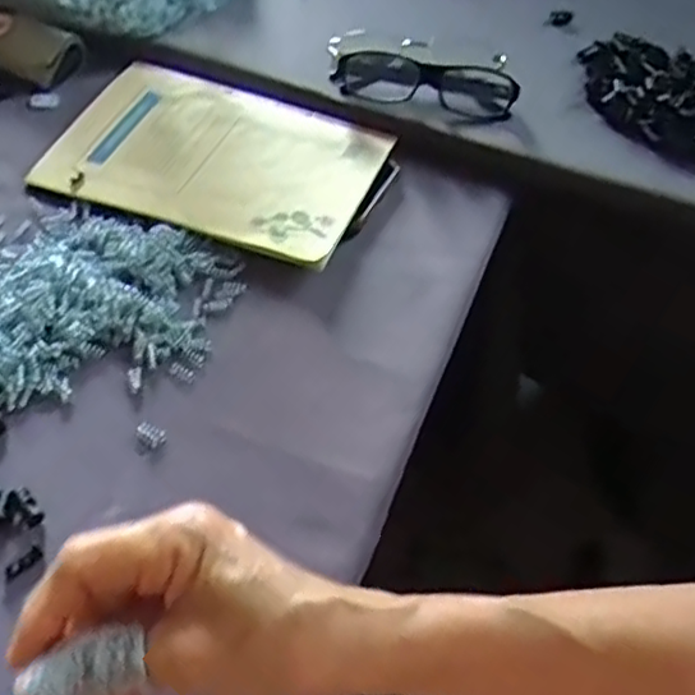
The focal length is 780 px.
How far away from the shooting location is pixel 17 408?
39.5cm

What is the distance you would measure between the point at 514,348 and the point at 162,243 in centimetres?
39.0

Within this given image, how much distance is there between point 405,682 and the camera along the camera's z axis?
0.282 m

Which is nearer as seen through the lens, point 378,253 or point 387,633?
point 387,633

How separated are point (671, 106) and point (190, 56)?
365 mm

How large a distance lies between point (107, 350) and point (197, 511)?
0.172 metres

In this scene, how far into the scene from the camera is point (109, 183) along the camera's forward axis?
0.500m

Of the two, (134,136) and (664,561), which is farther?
(664,561)

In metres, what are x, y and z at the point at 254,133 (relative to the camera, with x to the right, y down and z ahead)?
(-0.063, -0.146, 0.530)

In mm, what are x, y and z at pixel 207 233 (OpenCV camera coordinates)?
(-85, -70, 473)

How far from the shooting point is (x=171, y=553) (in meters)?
0.264

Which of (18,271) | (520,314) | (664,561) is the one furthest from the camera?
(664,561)

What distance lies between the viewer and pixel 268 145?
52.3cm

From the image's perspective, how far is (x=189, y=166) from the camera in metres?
0.506

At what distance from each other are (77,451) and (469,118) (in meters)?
0.360

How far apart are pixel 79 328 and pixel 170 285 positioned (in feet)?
0.190

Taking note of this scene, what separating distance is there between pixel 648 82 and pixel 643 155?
72 mm

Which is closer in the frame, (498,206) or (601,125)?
(498,206)

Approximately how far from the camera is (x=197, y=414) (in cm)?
40.4

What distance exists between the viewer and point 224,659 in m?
0.257

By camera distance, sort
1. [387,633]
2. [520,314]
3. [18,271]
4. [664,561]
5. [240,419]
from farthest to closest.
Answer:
[664,561] → [520,314] → [18,271] → [240,419] → [387,633]

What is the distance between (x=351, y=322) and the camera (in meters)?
0.451

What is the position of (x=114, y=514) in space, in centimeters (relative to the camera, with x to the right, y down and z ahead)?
(-10.9, 7.8, 36.4)
